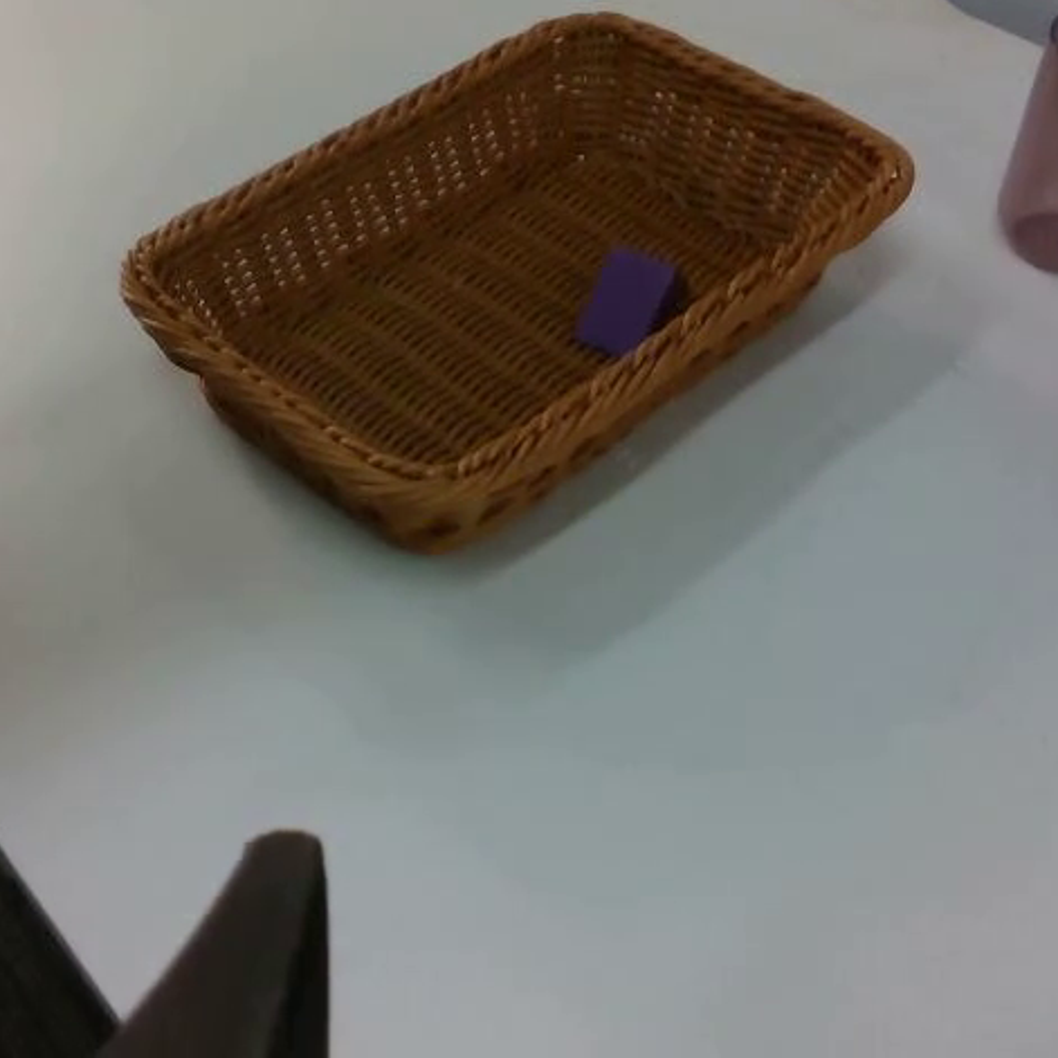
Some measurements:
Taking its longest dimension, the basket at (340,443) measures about 277 millimeters.
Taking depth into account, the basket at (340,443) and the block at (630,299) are 163 millimeters apart.
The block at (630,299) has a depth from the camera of 559 millimeters.
